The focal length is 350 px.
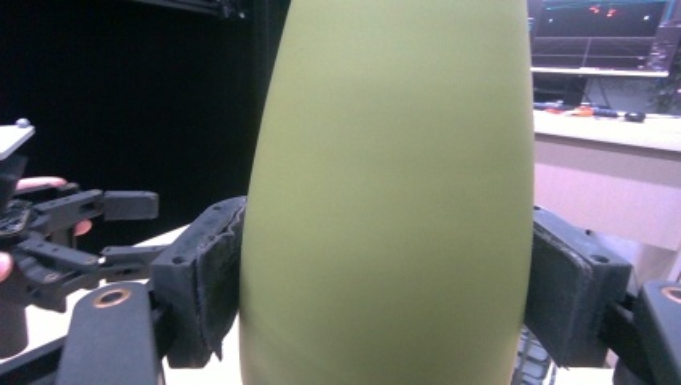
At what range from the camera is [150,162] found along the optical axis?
1.28m

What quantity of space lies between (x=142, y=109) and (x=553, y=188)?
1.56 m

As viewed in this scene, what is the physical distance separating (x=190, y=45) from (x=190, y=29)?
55mm

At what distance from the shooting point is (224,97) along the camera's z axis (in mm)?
1473

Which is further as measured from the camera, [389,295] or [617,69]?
[617,69]

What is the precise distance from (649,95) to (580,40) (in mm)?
376

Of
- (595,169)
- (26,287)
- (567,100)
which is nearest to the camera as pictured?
(26,287)

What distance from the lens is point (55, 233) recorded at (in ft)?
0.83

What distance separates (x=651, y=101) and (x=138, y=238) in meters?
2.20

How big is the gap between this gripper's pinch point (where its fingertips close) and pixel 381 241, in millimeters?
54

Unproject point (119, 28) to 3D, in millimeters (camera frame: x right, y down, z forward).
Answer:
(-690, -516, 1085)

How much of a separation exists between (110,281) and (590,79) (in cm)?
197.6

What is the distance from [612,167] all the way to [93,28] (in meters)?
1.77

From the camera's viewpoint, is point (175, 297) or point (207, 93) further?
point (207, 93)

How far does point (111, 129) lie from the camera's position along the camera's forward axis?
113.9cm

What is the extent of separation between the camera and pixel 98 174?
114.5cm

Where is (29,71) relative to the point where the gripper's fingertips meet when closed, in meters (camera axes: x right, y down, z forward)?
(-0.850, -0.336, 0.829)

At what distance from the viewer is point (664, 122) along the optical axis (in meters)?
1.27

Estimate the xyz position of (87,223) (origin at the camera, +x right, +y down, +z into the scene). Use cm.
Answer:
(-20.8, 2.6, 28.5)

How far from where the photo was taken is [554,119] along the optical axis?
130.0 cm

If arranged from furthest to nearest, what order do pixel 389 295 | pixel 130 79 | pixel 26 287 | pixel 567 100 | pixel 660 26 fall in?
pixel 567 100, pixel 660 26, pixel 130 79, pixel 26 287, pixel 389 295

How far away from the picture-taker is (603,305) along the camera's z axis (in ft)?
0.22

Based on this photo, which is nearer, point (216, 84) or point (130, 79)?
point (130, 79)

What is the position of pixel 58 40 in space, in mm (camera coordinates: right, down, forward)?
(-788, -425, 971)

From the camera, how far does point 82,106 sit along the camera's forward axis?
3.468 ft

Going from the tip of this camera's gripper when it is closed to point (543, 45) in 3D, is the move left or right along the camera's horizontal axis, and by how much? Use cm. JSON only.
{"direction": "right", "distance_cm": 92.9}

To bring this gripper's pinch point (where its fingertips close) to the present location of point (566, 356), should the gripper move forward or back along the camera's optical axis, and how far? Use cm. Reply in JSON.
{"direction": "back", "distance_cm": 4.1}
